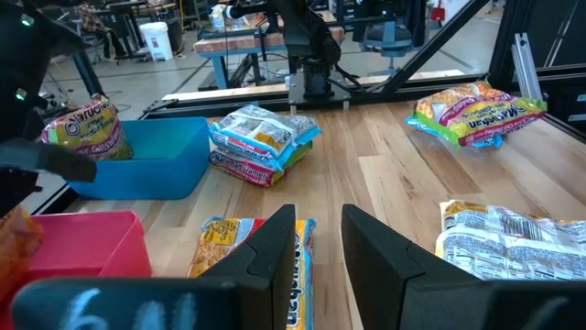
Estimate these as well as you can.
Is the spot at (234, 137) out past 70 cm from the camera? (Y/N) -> N
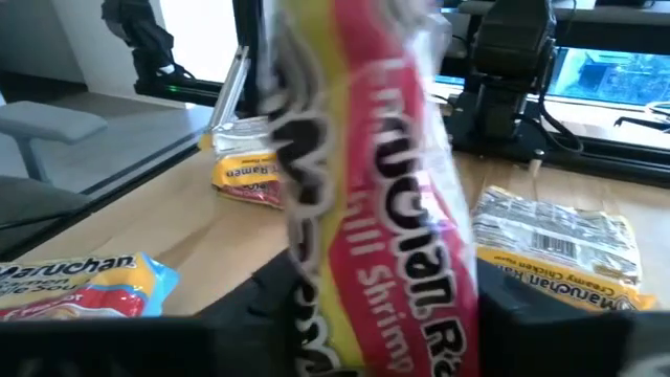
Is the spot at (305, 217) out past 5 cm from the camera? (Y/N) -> Y
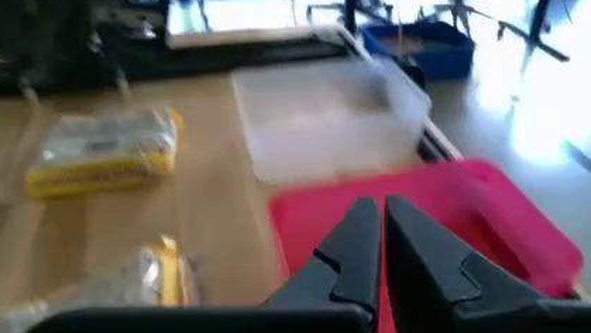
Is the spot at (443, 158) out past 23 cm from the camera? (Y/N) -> Y
